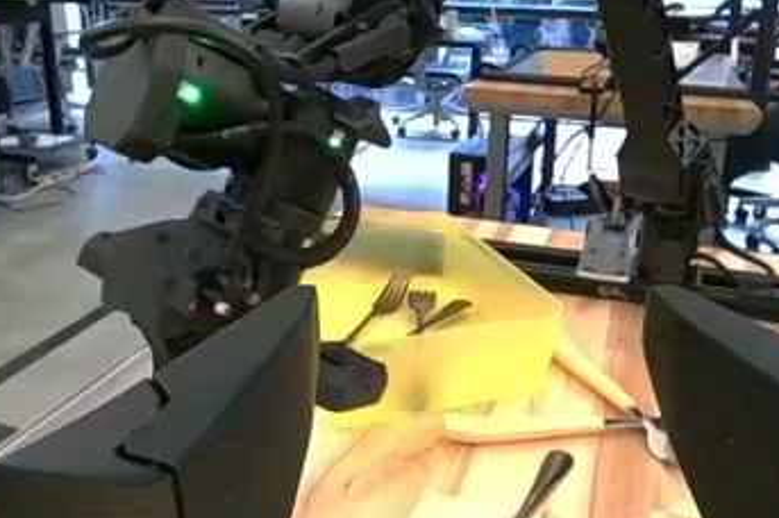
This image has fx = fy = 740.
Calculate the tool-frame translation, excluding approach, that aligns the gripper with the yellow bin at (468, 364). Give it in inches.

In the gripper's frame, pointing the fingers straight at the yellow bin at (468, 364) calls for a shift of 1 in right and 9 in down.

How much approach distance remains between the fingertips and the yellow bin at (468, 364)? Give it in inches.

The along-axis distance from the fingertips to the yellow bin at (468, 364) works out to 14 in.

